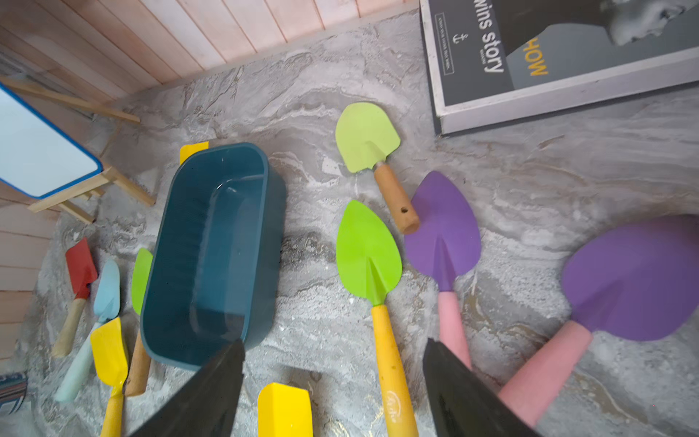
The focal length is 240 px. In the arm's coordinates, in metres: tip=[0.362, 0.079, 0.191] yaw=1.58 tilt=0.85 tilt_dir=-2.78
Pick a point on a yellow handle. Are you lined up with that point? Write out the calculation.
Yellow handle: pixel (397, 416)
Where the gripper would land if lowered vertically: (400, 322)
Gap right in the image ≈ -0.002 m
Gap up in the image ≈ -0.065 m
Image right, in the arm's axes = (cos(yaw), sin(yaw)) = (cos(1.58), sin(1.58)) = (-0.009, 1.000)
Image up, in the arm's axes = (-sin(yaw), cos(yaw)) = (-1.000, -0.009)
Move = gap right * image right + gap up * image up = -0.002 * (-0.009, 1.000) + (-0.065) * (-1.000, -0.009) = (0.065, -0.001) m
New position = tip + move = (0.362, 0.079) + (0.065, -0.001) = (0.427, 0.078) m
Length of the move = sqrt(0.065^2 + (-0.001)^2) = 0.065 m
Lined up (within 0.02 m)? 0.065 >= 0.02, so no
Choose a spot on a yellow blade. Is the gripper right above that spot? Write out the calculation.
Yellow blade: pixel (285, 419)
Where the gripper would land if lowered vertically: (400, 322)
Gap right in the image ≈ -0.126 m
Gap up in the image ≈ -0.094 m
Image right, in the arm's axes = (cos(yaw), sin(yaw)) = (cos(1.58), sin(1.58)) = (-0.009, 1.000)
Image up, in the arm's axes = (-sin(yaw), cos(yaw)) = (-1.000, -0.009)
Move = gap right * image right + gap up * image up = -0.126 * (-0.009, 1.000) + (-0.094) * (-1.000, -0.009) = (0.095, -0.125) m
New position = tip + move = (0.362, 0.079) + (0.095, -0.125) = (0.457, -0.046) m
Length of the move = sqrt(0.095^2 + (-0.125)^2) = 0.157 m
Lined up (within 0.02 m)? 0.157 >= 0.02, so no
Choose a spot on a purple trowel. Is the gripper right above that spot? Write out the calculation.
Purple trowel: pixel (442, 249)
Where the gripper would land if lowered vertically: (400, 322)
Gap right in the image ≈ 0.050 m
Gap up in the image ≈ 0.069 m
Image right, in the arm's axes = (cos(yaw), sin(yaw)) = (cos(1.58), sin(1.58)) = (-0.009, 1.000)
Image up, in the arm's axes = (-sin(yaw), cos(yaw)) = (-1.000, -0.009)
Move = gap right * image right + gap up * image up = 0.050 * (-0.009, 1.000) + 0.069 * (-1.000, -0.009) = (-0.069, 0.049) m
New position = tip + move = (0.362, 0.079) + (-0.069, 0.049) = (0.293, 0.128) m
Length of the move = sqrt((-0.069)^2 + 0.049^2) = 0.085 m
Lined up (within 0.02 m)? 0.085 >= 0.02, so no
